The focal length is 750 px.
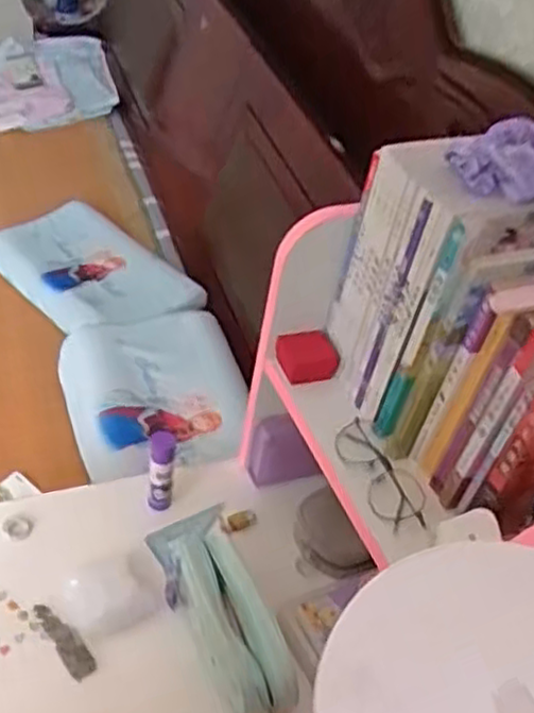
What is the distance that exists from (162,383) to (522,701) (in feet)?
3.263

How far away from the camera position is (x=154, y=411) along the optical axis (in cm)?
119.4

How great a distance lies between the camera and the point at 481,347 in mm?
669

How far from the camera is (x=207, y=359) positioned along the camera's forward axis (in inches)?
51.99

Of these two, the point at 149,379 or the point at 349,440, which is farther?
the point at 149,379

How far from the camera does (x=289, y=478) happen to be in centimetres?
96.9

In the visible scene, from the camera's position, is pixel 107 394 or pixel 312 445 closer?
pixel 312 445

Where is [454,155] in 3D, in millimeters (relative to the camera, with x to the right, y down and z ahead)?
(152, -161, 704)

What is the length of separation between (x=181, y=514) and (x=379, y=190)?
1.398 feet

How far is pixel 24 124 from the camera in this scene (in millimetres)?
1990

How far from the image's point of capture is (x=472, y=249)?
0.650 meters

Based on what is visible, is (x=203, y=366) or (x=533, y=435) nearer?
(x=533, y=435)

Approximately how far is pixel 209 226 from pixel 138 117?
74.8cm

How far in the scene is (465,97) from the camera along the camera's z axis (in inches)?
42.46

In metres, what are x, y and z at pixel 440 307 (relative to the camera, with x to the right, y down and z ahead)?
(0.144, -0.037, 0.692)

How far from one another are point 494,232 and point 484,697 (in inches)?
16.05

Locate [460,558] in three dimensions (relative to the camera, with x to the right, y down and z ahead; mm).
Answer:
(86, 91, 342)

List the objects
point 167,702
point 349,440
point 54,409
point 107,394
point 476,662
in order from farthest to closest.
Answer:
point 54,409
point 107,394
point 349,440
point 167,702
point 476,662

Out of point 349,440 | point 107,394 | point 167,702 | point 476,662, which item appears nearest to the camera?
point 476,662

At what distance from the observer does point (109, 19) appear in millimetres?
2433

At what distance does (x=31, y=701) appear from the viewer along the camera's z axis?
694mm

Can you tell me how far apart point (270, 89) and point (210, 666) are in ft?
3.243

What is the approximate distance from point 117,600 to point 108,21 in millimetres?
2082
